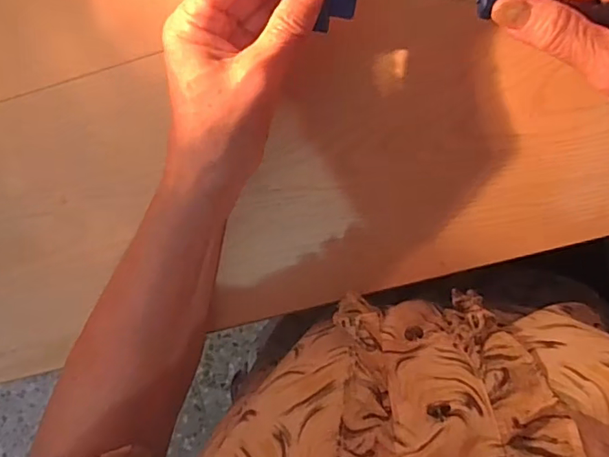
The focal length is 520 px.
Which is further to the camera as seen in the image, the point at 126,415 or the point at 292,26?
the point at 126,415

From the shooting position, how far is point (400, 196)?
1.142 feet

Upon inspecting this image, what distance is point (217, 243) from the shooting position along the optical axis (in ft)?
1.08

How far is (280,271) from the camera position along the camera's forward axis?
0.36 m

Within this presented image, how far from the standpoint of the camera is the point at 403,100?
1.100 ft

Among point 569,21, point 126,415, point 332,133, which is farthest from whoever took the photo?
point 332,133

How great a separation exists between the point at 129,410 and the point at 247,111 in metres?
0.19

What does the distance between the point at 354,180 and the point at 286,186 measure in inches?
1.83

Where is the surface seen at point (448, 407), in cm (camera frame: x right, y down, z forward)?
(6.5, 8.0, 24.7)

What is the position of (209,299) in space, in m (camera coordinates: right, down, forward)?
(-0.063, 0.045, 0.343)

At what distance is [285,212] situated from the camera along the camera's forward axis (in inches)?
13.87

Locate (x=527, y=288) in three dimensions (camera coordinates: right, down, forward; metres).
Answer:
(0.180, 0.046, 0.432)

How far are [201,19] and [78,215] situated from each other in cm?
17.0

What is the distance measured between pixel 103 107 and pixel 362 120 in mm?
176

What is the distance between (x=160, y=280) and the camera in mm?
297

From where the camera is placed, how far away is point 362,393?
0.25 m

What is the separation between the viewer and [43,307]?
14.57 inches

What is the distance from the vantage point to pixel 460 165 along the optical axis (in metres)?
0.34

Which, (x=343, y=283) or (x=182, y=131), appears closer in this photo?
(x=182, y=131)

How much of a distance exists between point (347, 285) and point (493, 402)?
12.6 cm

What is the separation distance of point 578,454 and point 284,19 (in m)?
0.24

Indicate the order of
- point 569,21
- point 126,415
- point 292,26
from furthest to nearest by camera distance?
point 126,415 → point 292,26 → point 569,21
